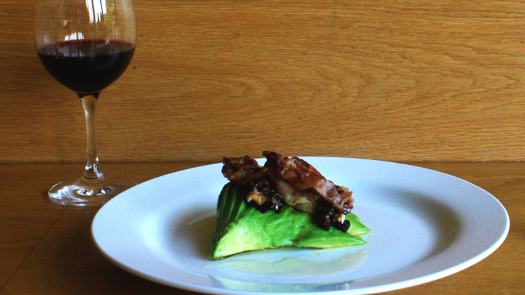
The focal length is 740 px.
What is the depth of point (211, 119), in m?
0.688
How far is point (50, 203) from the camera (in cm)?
58.7
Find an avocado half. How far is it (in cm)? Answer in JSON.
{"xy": [271, 228], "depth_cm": 48.6}
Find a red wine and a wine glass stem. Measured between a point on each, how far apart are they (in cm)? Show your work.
Red wine: pixel (87, 63), depth: about 55.8 cm
Wine glass stem: pixel (91, 141), depth: about 61.4 cm
Difference across the image: about 6.0 cm
Depth difference = 61.4 - 55.8 = 5.6 cm
Total distance = sqrt(difference across the image^2 + depth difference^2) = sqrt(6.0^2 + 5.6^2) = 8.2 cm
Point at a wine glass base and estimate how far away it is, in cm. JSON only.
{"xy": [87, 192], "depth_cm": 59.9}
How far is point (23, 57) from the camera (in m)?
0.671
